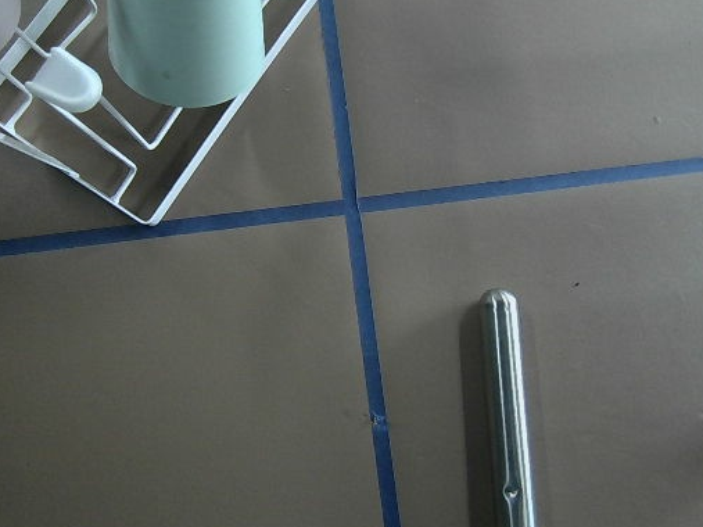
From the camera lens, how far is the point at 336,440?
1.302ft

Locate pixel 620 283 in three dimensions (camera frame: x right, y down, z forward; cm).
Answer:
(17.1, 1.3, 40.7)

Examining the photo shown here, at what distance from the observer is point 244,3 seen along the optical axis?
0.917 feet

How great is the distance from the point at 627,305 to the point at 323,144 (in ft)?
0.716

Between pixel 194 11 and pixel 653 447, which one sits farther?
pixel 653 447

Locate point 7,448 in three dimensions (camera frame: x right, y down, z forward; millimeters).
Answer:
(-203, 109, 390)

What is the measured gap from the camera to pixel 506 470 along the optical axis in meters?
0.382

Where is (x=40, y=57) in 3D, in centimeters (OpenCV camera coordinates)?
(-19.2, -12.8, 40.0)

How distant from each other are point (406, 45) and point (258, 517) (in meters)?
0.307

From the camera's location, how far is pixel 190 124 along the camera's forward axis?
401mm

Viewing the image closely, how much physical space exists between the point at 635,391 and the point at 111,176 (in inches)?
13.89

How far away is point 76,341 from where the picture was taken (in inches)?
15.52

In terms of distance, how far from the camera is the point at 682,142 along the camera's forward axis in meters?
0.413

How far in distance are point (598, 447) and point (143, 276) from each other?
0.300 meters

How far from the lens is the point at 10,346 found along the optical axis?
0.393m

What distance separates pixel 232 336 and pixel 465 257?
152 mm

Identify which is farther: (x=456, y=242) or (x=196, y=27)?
(x=456, y=242)

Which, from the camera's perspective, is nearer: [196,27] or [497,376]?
[196,27]

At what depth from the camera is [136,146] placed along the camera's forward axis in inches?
15.76

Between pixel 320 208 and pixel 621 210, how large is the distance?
0.193 metres

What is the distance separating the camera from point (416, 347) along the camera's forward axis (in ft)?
1.315
